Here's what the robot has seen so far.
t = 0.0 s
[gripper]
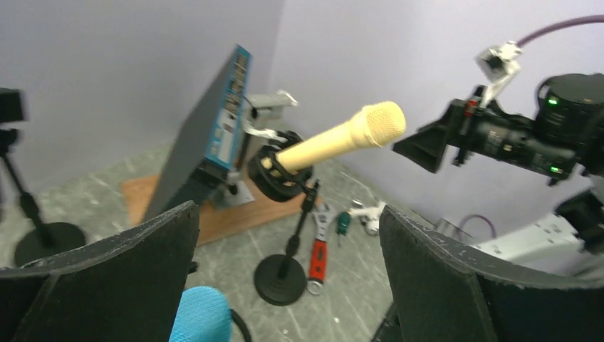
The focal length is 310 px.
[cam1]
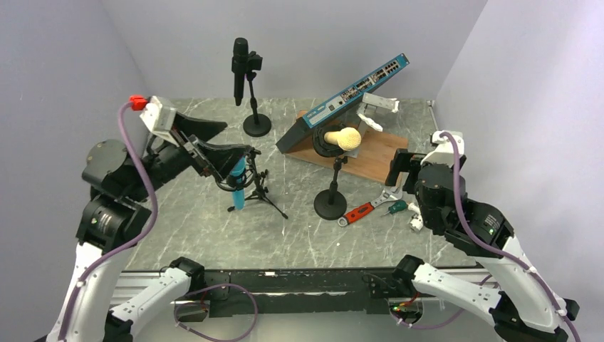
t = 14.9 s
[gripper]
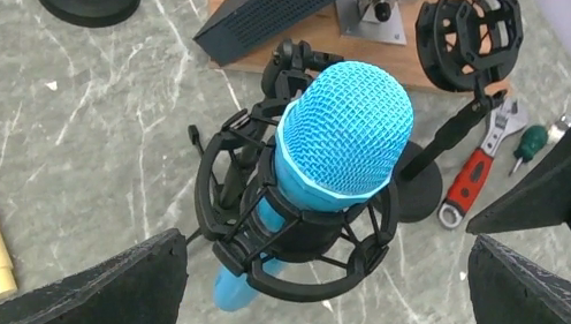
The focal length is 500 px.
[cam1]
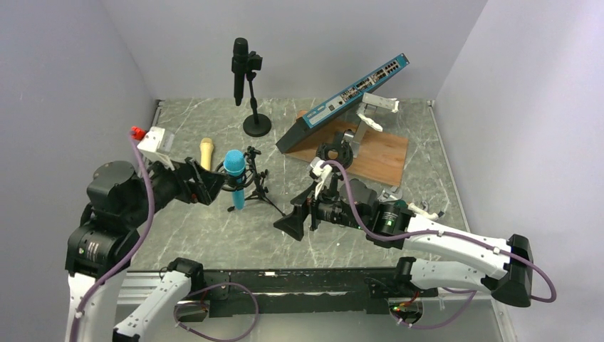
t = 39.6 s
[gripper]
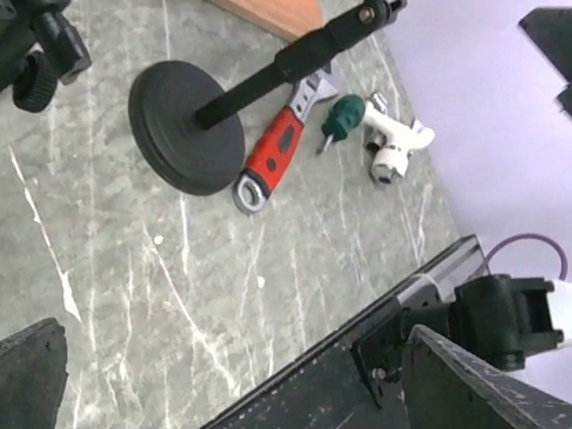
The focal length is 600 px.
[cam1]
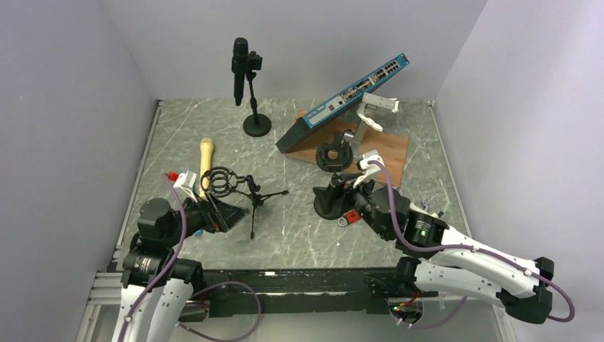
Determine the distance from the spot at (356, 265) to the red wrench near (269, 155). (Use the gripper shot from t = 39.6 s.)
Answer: Roughly 159 millimetres
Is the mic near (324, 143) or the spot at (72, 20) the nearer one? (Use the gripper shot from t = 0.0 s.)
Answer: The mic near (324, 143)
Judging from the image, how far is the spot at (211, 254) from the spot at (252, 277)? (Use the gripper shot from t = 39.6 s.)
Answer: Roughly 46 millimetres
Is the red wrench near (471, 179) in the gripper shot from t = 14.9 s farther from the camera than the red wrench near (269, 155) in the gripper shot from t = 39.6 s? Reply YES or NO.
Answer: YES
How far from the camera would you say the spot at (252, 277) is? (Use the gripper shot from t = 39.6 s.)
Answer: Roughly 491 millimetres
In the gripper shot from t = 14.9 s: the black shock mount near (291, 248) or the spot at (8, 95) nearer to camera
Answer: The black shock mount near (291, 248)
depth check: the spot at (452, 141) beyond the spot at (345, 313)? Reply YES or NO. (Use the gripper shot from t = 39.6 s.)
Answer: YES
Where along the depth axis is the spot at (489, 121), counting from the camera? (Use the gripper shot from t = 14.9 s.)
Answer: Roughly 681 millimetres
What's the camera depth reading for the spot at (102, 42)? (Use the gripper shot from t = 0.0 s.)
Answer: Roughly 584 millimetres
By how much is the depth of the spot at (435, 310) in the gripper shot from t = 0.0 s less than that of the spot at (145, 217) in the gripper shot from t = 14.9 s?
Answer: 429 millimetres
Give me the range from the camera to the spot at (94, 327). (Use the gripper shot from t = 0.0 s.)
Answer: Roughly 74 millimetres
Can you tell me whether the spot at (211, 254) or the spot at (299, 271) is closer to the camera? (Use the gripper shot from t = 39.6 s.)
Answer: The spot at (211, 254)
